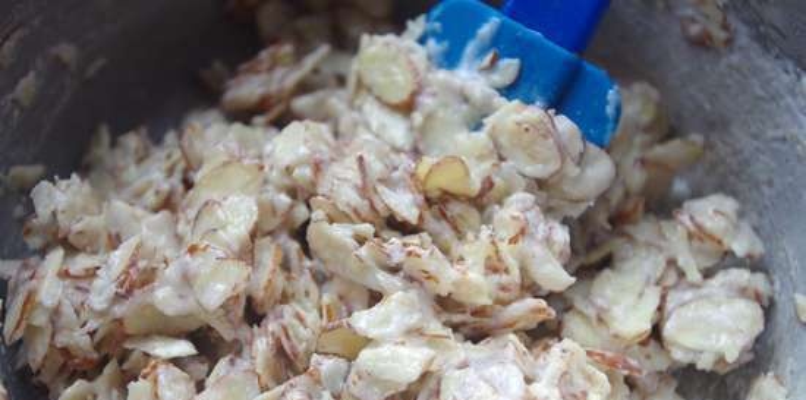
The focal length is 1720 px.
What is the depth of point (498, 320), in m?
0.406
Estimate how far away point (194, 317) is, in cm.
40.8
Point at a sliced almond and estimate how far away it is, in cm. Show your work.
Location: (389, 73)
Endpoints: (365, 46), (412, 98)
Apparent size = √((412 - 365)² + (98 - 46)²) = 70 px
True size ≈ 1.8 cm
Depth = focal length × true size / apparent size = 1720 × 1.8 / 70 = 44.2 cm
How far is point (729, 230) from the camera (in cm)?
43.2
